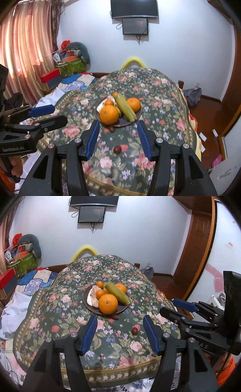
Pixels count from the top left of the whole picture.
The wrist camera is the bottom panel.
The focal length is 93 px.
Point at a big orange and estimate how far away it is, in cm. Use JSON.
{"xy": [108, 304], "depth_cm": 28.9}
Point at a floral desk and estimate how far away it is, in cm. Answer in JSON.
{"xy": [72, 280], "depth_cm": 51.9}
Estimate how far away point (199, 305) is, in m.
0.134
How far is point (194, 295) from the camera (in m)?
1.069
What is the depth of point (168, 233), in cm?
145.9
